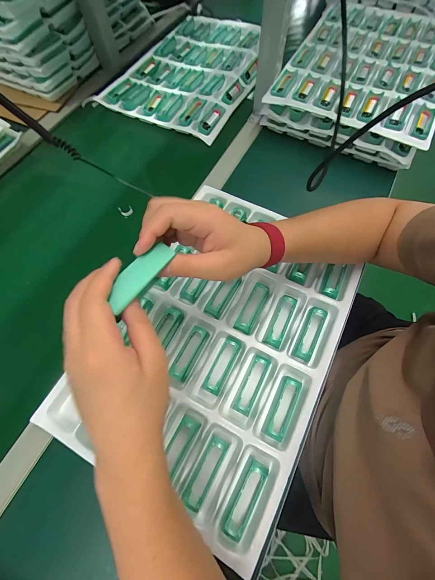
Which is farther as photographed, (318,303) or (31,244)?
(31,244)

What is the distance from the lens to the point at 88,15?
634 millimetres

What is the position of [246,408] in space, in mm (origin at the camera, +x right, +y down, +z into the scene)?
(37, 152, 339)

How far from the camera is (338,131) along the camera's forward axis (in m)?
0.513

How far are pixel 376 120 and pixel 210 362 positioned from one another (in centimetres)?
33.5

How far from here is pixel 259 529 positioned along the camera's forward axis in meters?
0.295

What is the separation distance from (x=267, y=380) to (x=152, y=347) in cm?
20.4

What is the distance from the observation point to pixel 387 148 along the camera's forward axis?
49.4 cm

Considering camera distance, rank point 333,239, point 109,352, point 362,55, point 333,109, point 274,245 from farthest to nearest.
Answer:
point 362,55 > point 333,109 > point 333,239 > point 274,245 > point 109,352

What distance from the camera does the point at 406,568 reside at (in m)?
0.172

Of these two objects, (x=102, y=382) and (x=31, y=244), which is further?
(x=31, y=244)

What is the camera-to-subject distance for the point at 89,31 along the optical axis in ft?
2.193

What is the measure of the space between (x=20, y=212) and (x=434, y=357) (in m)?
0.813

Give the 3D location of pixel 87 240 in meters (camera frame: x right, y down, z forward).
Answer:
(-0.279, -0.105, 0.563)

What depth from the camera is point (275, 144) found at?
1.956ft

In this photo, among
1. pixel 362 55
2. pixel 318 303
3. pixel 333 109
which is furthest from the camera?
pixel 362 55

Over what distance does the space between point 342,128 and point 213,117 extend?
0.916ft

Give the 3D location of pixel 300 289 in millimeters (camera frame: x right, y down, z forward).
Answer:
(128, 0, 408)

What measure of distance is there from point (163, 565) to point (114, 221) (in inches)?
20.89

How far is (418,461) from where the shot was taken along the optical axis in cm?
19.9

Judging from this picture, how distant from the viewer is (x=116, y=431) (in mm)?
191

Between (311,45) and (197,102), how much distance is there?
0.286 m

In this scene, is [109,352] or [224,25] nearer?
[109,352]
